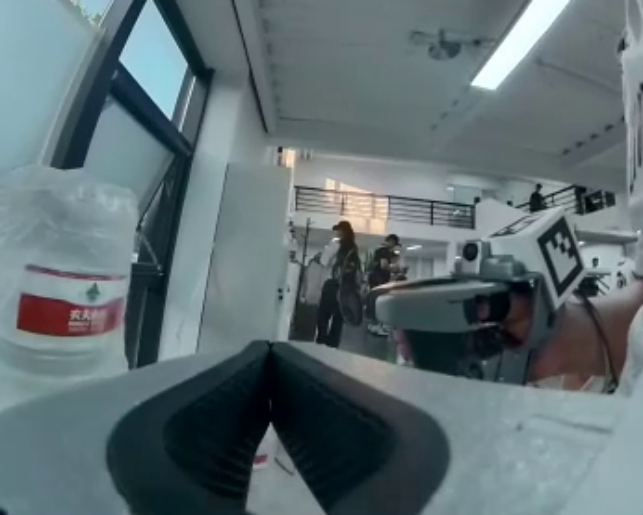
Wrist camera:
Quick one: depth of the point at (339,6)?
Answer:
roughly 141.8 cm
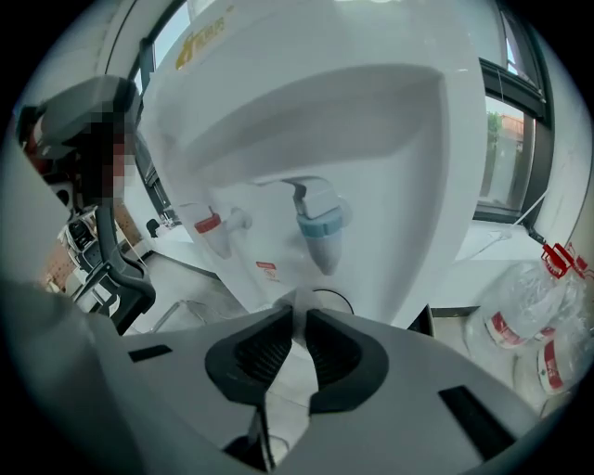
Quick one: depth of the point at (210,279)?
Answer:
roughly 111.8 cm
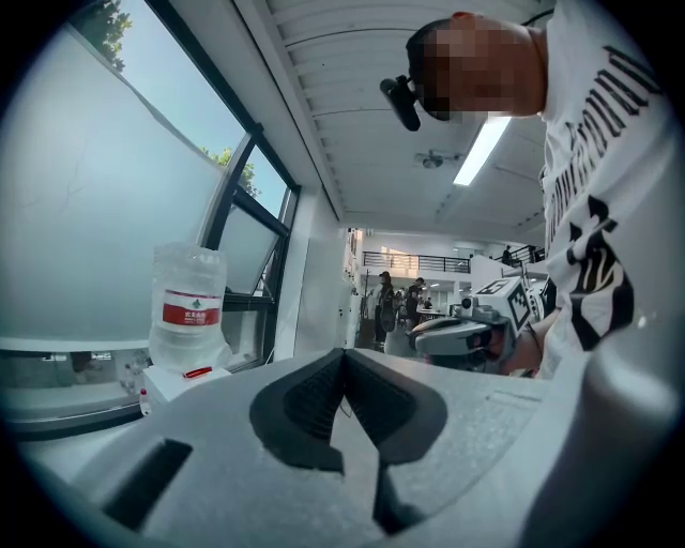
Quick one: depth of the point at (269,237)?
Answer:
roughly 168.5 cm
